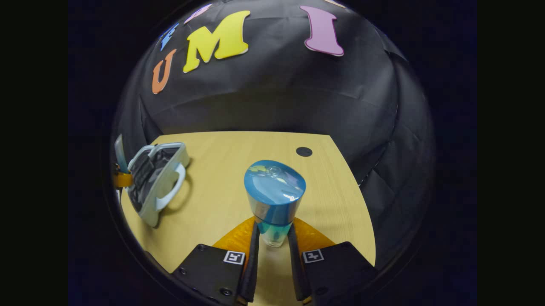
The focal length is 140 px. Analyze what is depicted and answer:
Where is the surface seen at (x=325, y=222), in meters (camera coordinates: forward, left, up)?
(0.234, -0.110, -0.159)

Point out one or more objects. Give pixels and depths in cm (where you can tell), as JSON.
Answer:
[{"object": "suitcase", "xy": [164, 187], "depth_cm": 26.2}, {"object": "tube", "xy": [119, 148]}, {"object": "blue-capped green bottle", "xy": [274, 193], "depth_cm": 7.1}]

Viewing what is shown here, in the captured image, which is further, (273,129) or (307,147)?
(273,129)

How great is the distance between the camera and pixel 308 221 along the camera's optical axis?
24.0cm

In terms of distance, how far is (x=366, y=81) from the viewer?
0.381 metres

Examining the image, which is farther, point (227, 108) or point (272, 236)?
point (227, 108)

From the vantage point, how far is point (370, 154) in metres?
0.619

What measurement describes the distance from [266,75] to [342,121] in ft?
1.253

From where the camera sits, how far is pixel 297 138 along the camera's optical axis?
20.31 inches

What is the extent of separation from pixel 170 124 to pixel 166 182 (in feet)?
1.990

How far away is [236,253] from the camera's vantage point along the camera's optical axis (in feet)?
0.222

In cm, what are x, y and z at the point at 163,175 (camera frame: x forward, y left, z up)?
(26.4, 29.3, -6.1)

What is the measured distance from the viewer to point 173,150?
0.375 m

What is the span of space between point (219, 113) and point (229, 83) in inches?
6.54

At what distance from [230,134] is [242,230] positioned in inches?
19.87

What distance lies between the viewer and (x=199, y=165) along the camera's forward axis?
0.387m

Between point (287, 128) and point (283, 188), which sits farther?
point (287, 128)

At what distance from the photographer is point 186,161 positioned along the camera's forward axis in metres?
0.373
